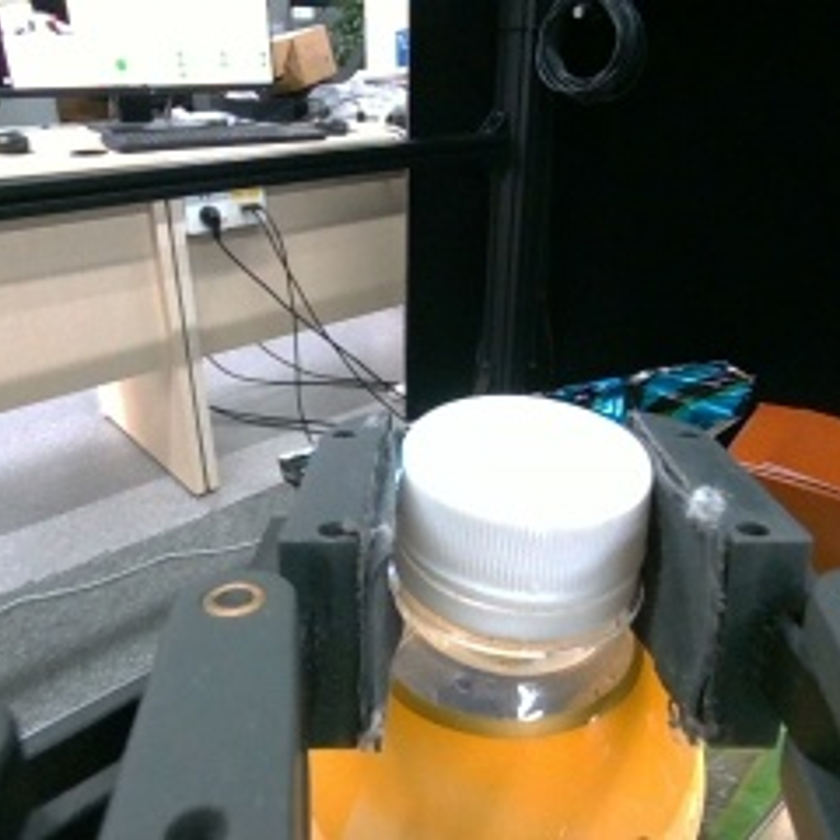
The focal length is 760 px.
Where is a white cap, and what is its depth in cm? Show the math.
Position in the image: (526, 474)
Endpoints: (401, 507), (645, 530)
Span in pixels = √((645 - 401)² + (530 - 507)²) = 245 px
True span ≈ 2.8 cm
Distance = focal length × true span / span in pixels = 760 × 2.8 / 245 = 8.7 cm
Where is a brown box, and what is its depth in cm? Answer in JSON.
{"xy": [820, 460], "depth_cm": 24.1}
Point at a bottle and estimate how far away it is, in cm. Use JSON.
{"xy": [533, 743], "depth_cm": 8.7}
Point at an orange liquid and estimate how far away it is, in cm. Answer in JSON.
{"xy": [603, 778], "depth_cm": 8.7}
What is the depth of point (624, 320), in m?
1.339
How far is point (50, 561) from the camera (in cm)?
147.5
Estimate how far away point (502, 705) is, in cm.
8.7
